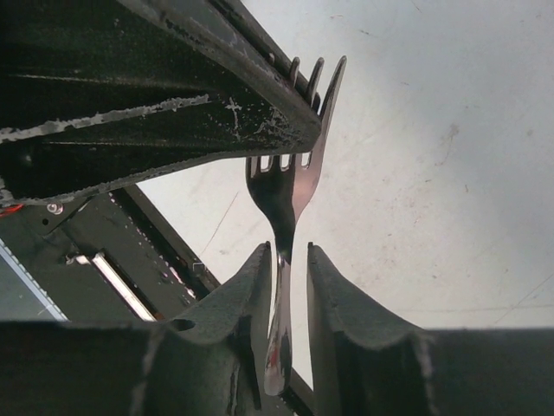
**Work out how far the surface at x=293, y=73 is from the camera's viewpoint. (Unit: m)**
Close to 0.10 m.

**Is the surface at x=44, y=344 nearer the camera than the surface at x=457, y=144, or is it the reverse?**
The surface at x=44, y=344, by the look of it.

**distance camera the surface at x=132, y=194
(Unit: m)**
Around 0.37 m.

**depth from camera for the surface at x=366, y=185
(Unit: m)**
Maybe 0.35 m.

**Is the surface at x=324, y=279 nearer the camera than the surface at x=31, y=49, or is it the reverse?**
That's the surface at x=31, y=49.

